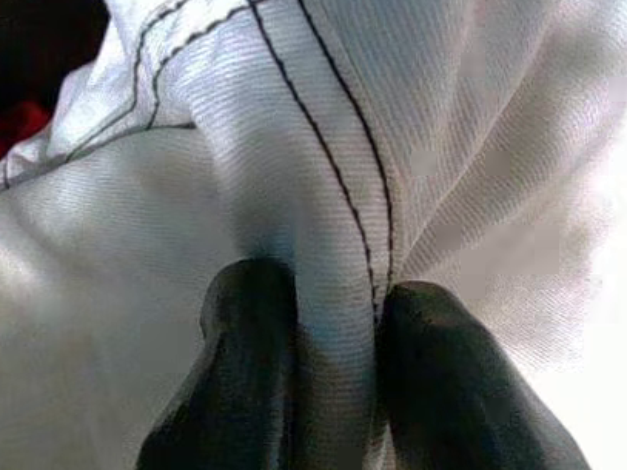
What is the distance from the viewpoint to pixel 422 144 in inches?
3.37

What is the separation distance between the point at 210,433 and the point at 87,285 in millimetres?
86

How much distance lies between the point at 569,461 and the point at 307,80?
53 millimetres

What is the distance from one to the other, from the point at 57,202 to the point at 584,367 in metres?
0.11

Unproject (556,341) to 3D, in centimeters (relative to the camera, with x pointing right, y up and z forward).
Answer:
(4.3, -1.9, 11.3)

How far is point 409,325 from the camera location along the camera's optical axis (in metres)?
0.08

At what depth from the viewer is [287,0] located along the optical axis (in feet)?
0.28

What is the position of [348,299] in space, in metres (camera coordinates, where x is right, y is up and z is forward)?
(0.004, -0.008, 0.081)

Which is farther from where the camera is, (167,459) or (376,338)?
(376,338)

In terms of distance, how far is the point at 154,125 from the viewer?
0.11 meters

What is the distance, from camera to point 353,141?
0.08m

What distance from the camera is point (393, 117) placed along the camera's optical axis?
3.23 inches

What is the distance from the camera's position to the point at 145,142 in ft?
0.38

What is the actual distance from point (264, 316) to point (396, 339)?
0.69 inches

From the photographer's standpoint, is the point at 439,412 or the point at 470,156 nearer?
the point at 439,412

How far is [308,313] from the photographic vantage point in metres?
0.08

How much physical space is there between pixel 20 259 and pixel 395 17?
0.12 m

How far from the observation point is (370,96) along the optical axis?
0.08 metres

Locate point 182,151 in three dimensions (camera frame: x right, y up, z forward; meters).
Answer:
(-0.023, 0.014, 0.106)

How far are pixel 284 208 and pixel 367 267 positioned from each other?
0.044ft
